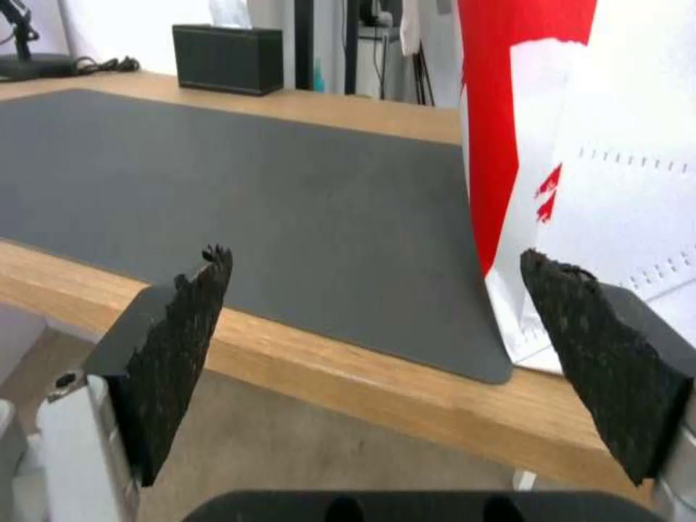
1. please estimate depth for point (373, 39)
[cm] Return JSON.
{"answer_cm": 180.0}
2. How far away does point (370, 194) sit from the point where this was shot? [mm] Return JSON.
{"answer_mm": 388}
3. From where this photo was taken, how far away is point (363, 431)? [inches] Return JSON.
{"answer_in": 42.9}
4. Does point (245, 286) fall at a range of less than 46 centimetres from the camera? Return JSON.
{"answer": true}
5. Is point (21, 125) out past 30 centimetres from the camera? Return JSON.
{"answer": true}
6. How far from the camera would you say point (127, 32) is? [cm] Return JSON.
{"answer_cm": 93.2}
